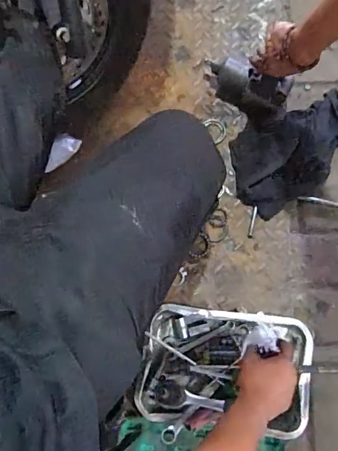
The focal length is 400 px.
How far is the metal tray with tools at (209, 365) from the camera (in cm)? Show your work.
Opposite edges: (134, 385), (310, 385)
Real span: about 31.5 cm
Span in the image = 310 - 134 = 176 px
Depth = focal length * real span / span in the image = 400 * 31.5 / 176 = 71.6 cm
